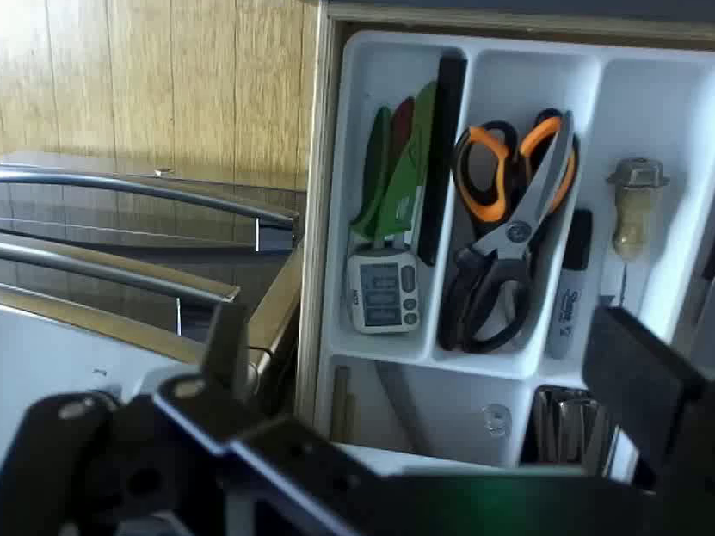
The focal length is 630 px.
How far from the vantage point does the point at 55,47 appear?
4.369ft

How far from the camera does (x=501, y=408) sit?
2.048 feet

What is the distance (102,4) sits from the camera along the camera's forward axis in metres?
1.290

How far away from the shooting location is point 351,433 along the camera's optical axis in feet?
2.135

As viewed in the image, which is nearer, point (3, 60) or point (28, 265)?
point (28, 265)

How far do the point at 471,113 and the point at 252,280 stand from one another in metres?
0.292

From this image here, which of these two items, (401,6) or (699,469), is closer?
(699,469)

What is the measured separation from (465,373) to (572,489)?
52.5 cm

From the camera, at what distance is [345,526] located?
0.077 m

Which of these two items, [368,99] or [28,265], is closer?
[368,99]

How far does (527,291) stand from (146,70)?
42.47 inches

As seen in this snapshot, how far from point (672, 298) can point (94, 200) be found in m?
0.783

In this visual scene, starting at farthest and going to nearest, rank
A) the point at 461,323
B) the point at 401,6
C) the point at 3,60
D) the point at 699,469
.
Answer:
the point at 3,60 → the point at 461,323 → the point at 401,6 → the point at 699,469

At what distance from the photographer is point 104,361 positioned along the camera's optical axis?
1.520ft

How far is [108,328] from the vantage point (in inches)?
18.52

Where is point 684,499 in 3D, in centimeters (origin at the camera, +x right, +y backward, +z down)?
(4.2, -8.6, 3.0)

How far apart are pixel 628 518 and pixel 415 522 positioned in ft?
0.111

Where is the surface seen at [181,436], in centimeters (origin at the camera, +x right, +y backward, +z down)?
(-3.1, -10.8, 3.0)

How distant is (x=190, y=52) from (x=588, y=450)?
1097mm

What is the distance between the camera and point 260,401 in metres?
0.552

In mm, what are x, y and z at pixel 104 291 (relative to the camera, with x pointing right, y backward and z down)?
(-256, -618, 24)

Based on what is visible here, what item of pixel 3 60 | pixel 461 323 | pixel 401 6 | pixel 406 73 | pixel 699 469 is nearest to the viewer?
pixel 699 469

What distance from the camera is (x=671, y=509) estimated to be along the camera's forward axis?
3.24 inches
